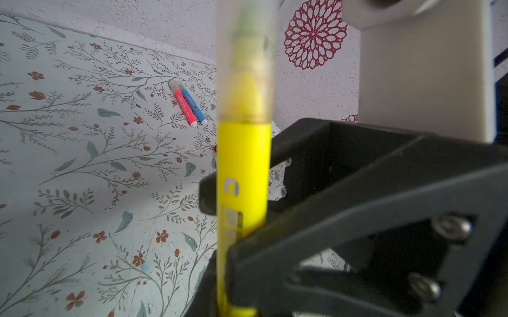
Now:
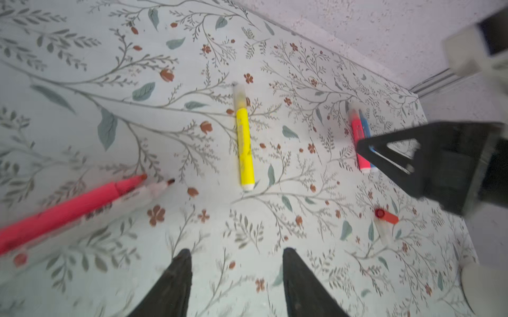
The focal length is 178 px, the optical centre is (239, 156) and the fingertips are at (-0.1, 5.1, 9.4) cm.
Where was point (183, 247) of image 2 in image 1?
out of view
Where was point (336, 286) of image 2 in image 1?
[188, 208]
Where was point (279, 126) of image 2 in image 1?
[92, 110]
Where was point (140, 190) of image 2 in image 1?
out of view
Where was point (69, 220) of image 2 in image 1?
out of view
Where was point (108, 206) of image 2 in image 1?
out of view
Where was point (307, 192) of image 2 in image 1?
[141, 153]
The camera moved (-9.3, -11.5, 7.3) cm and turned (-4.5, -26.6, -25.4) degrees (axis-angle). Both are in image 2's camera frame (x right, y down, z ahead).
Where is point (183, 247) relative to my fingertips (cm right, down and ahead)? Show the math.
Match in image 1: out of view, so can't triangulate
Depth ≈ 17.1 cm
Right of the camera ≈ -5.3 cm
Down from the camera ≈ 8.2 cm
From the fingertips = (right, down, depth) − fingertips = (-5.3, 8.2, 17.1) − (-0.1, 5.1, 9.4) = (-5.2, 3.1, 7.7) cm
If I closed now, would that point be between the fingertips? no
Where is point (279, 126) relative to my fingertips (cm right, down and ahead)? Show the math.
Match in image 1: (92, 110)
Lens distortion: small
Without the rotation = (92, 110) rotated by (4.5, 26.6, 25.4) degrees = (223, 72)
Shift in x = 223 − 279 = -56 px
Pixels from centre = 223 − 239 = -16 px
Depth = (focal length × move right − pixels from centre × move ahead) / shift = (178 × (-9.3) − (-16) × 7.3) / (-56) = (-1655.4 − (-116.8)) / (-56) = -1538.6 / (-56) = 27.5 cm
Right of the camera ≈ 6.2 cm
Down from the camera ≈ -4.4 cm
From the fingertips = (right, down, depth) − fingertips = (6.2, -4.4, 27.5) − (-0.1, 5.1, 9.4) = (6.3, -9.5, 18.1) cm
If I closed now, would that point be between the fingertips? no
